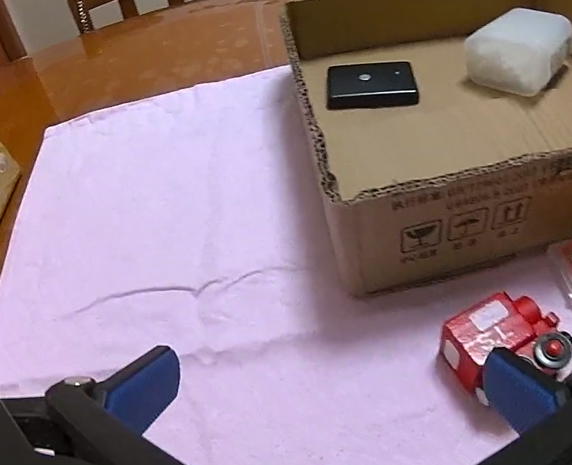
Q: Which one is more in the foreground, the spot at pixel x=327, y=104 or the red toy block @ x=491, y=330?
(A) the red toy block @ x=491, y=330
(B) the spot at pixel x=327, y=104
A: (A) the red toy block @ x=491, y=330
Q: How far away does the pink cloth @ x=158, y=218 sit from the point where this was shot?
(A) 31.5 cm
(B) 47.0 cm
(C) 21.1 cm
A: (A) 31.5 cm
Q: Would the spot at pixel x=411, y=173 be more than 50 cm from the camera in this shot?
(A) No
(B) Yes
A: (A) No
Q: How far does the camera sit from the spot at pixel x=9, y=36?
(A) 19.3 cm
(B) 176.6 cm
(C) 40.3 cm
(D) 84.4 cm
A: (B) 176.6 cm
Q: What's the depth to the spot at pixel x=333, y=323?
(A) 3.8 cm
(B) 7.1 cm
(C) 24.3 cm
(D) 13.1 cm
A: (C) 24.3 cm
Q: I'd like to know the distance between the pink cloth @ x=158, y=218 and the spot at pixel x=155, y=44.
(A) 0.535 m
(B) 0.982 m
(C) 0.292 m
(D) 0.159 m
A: (C) 0.292 m
